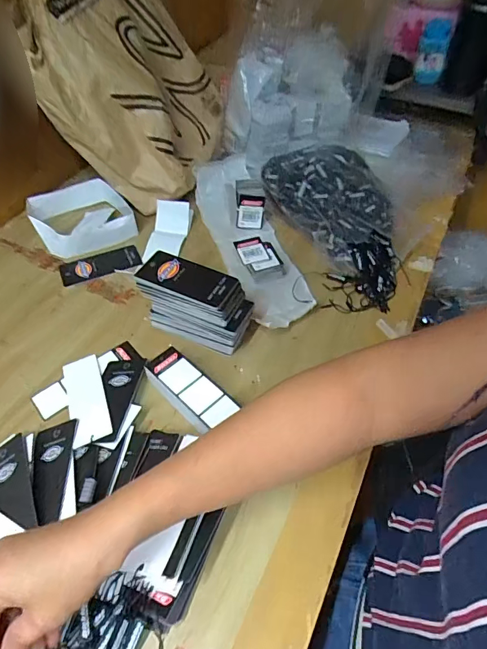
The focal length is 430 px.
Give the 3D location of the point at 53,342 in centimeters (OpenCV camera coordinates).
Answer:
(-22.8, 2.1, 51.5)

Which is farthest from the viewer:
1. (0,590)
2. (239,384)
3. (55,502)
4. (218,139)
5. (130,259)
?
(218,139)

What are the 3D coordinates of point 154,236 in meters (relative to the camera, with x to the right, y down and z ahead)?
(-0.134, -0.132, 0.649)

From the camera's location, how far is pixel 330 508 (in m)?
0.383

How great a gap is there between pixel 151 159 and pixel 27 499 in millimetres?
454

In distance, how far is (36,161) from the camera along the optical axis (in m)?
0.659

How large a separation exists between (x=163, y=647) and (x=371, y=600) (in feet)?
0.539

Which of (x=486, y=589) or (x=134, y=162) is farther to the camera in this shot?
(x=134, y=162)

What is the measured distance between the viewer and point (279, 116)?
68.9 centimetres

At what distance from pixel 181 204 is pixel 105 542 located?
1.558ft

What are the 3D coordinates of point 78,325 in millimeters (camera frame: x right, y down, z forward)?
(-205, 2, 533)

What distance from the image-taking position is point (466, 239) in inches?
37.49

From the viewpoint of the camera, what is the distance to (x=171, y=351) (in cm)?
46.6

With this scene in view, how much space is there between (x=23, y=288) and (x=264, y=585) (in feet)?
1.511

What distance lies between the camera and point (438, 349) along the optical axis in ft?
0.896

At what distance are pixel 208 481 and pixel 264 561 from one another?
13.0 cm

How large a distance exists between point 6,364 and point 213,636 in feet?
1.171

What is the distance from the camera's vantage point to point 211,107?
73.8 cm

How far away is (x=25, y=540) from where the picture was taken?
10.23 inches

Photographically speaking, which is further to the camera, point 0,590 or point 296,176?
point 296,176

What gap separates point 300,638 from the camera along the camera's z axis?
32.5 centimetres

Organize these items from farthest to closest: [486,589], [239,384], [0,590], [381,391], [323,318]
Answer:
1. [323,318]
2. [239,384]
3. [381,391]
4. [0,590]
5. [486,589]

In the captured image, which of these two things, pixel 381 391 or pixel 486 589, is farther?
pixel 381 391
